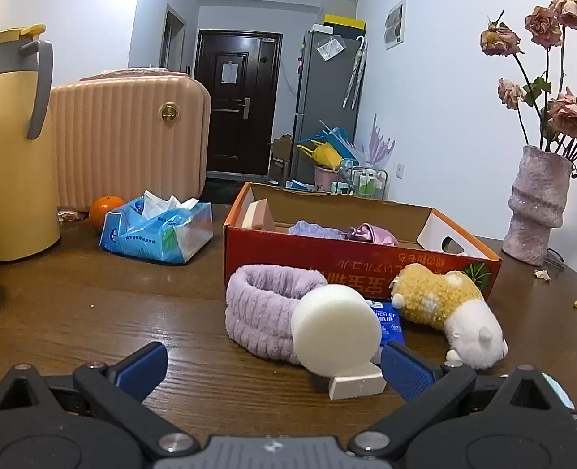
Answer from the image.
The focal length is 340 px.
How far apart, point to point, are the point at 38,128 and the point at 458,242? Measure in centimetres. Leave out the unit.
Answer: 59.9
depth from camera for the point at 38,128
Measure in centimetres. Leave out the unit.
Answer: 31.3
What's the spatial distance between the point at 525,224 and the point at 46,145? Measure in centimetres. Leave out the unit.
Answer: 86.3
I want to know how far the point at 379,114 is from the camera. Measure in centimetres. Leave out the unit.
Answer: 237.7
